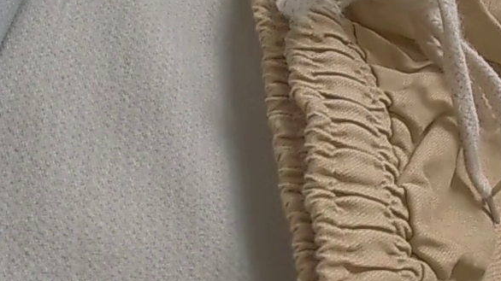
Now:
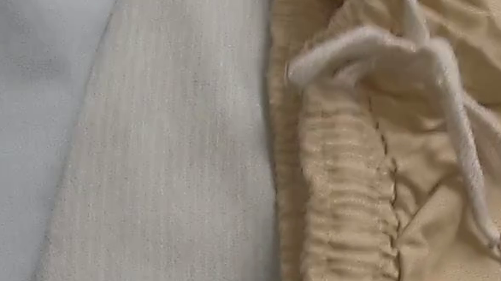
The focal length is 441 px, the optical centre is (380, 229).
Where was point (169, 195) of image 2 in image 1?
[86, 192]
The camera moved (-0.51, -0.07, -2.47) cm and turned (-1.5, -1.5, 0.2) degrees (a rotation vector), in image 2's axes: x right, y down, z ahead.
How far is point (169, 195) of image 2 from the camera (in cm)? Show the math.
Same point in image 1: (86, 192)
Lens distortion: too large to triangulate
Depth by eye ≈ 11.0 cm
